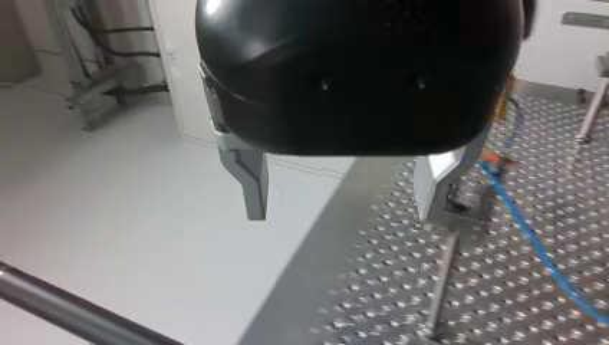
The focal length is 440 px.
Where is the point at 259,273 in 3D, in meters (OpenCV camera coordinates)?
(-0.147, 0.257, 1.276)

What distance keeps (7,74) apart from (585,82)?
2465 mm

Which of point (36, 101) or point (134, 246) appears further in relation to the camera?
point (36, 101)

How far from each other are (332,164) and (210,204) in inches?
17.98

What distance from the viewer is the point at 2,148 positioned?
1799 mm

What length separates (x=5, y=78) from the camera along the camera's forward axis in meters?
2.17

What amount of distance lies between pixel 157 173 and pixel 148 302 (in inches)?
23.35

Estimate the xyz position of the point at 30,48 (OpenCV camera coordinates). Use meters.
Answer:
(-1.419, -0.702, 2.226)

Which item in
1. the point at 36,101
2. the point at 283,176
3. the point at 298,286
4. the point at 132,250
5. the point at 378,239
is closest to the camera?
the point at 298,286

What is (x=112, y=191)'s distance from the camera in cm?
157.4

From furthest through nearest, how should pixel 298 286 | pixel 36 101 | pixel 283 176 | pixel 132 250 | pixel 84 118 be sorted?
1. pixel 36 101
2. pixel 84 118
3. pixel 283 176
4. pixel 132 250
5. pixel 298 286

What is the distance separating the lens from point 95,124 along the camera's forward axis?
6.260 feet

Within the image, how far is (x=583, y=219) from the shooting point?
44.4 cm

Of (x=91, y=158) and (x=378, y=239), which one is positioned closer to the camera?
(x=378, y=239)

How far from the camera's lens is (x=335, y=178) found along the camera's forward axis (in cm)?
162.4

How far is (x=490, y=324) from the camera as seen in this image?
350 mm

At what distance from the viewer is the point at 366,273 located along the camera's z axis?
0.39m

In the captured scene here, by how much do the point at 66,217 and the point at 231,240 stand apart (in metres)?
0.58

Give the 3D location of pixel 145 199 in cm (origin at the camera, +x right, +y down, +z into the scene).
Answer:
(-57.7, 4.6, 154.3)

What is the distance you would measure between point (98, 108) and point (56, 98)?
0.39 m

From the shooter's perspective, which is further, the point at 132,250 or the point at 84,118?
the point at 84,118

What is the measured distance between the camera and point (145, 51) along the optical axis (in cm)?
191.5

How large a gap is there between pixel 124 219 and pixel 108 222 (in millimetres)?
51
